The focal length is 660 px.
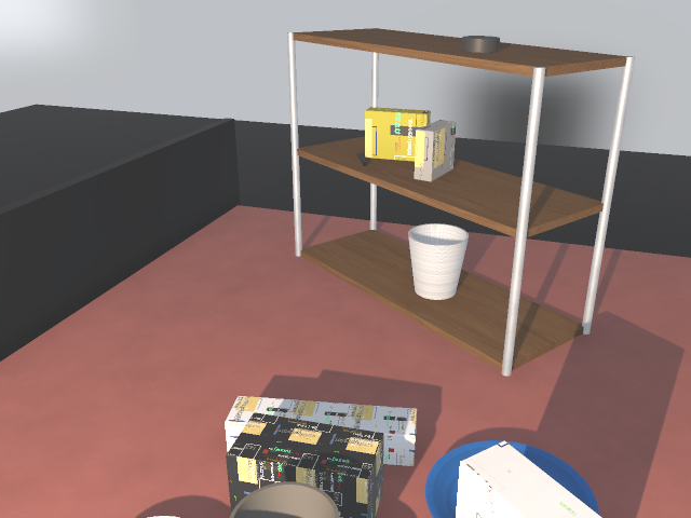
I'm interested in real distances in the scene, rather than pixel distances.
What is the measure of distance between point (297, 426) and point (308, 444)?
0.027 m

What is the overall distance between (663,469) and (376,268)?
549 millimetres

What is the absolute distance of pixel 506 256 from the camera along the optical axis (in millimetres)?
1159

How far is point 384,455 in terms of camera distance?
2.191 ft

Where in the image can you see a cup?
[436, 260]

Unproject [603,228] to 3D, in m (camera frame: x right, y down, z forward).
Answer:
(0.334, -0.040, 0.844)

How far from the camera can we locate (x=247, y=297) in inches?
40.15

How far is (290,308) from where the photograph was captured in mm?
986

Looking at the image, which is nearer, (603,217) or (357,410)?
(357,410)

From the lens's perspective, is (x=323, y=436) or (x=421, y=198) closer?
(x=323, y=436)

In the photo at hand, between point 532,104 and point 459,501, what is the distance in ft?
1.413

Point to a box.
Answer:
(434, 150)

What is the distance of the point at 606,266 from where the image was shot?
1.119 m

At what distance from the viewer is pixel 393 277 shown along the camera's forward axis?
1.056 meters

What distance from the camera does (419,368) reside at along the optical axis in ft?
2.736

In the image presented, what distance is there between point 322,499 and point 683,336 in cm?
63.5

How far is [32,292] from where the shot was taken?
896 millimetres

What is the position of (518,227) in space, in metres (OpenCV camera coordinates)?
(0.196, -0.036, 0.739)

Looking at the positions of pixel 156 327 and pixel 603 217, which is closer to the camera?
pixel 603 217
